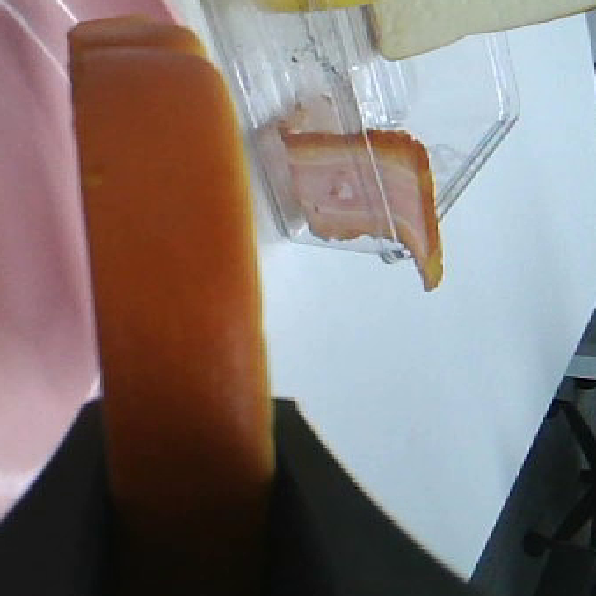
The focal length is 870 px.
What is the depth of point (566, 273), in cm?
60.2
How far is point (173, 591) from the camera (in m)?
0.090
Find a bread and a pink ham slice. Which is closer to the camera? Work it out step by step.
Bread: at (164, 183), depth ≈ 9.0 cm
Pink ham slice: at (345, 196), depth ≈ 31.3 cm
Comparison: 9.0 < 31.3
Closer: bread
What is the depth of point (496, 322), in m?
0.513
